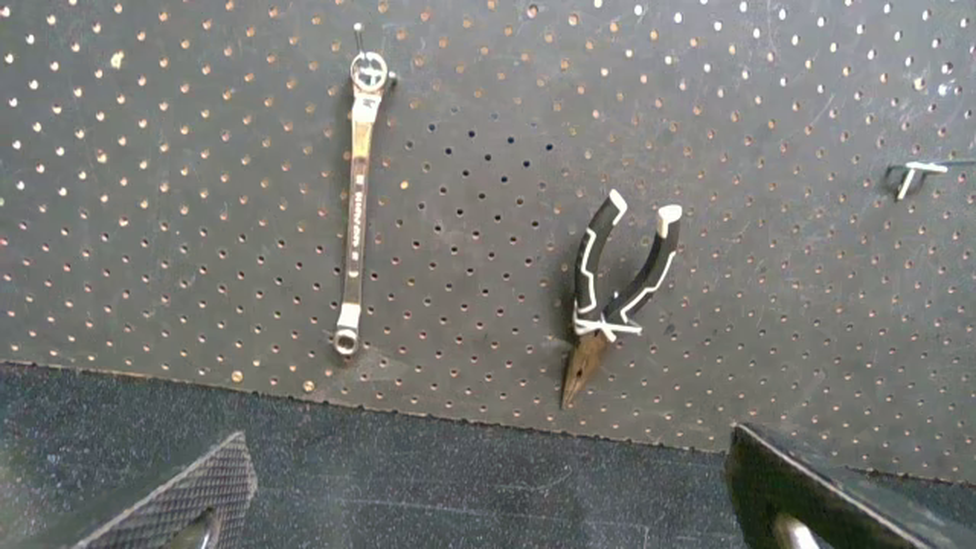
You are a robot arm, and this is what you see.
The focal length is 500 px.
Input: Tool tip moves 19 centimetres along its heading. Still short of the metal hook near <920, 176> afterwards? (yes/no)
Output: Yes
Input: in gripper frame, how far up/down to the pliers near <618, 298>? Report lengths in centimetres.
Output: You'd move 8.7 centimetres down.
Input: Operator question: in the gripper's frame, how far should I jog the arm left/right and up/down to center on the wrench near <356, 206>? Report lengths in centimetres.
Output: Move 9.2 centimetres left and 2.7 centimetres down.
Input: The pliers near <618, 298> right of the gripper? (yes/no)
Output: Yes
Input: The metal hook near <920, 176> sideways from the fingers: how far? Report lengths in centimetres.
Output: Approximately 28.4 centimetres right.
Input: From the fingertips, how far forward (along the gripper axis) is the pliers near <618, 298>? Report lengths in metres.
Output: That'd be 0.225 metres.
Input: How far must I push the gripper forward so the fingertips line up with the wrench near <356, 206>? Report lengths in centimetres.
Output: Looks like 22.5 centimetres.
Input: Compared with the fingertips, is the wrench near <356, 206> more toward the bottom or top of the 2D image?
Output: The wrench near <356, 206> is closer to the top edge than the fingertips.
